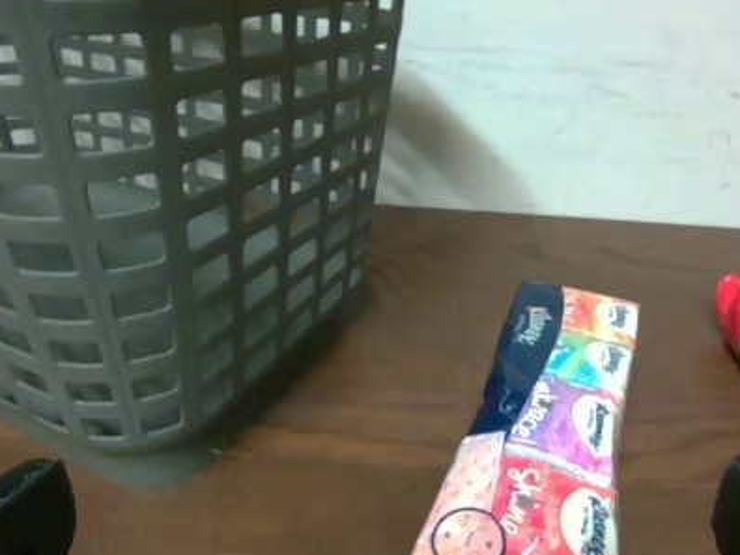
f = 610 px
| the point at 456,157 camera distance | 59.7 cm. |
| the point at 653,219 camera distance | 60.6 cm. |
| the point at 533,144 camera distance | 58.2 cm. |
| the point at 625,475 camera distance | 31.6 cm. |
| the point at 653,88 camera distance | 54.5 cm. |
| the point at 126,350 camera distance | 25.1 cm. |
